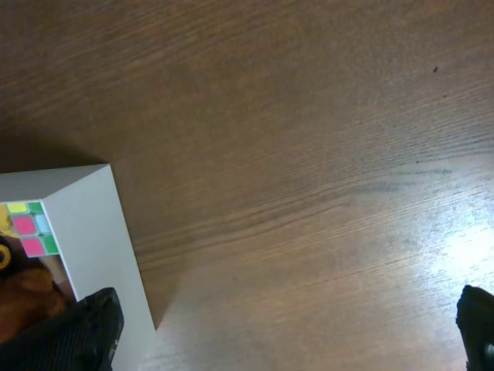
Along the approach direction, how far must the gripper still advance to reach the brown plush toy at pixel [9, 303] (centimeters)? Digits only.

14.7

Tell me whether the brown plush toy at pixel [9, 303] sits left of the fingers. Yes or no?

yes

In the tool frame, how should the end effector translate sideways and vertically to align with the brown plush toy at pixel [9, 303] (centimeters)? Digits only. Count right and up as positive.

-23.9, -14.4

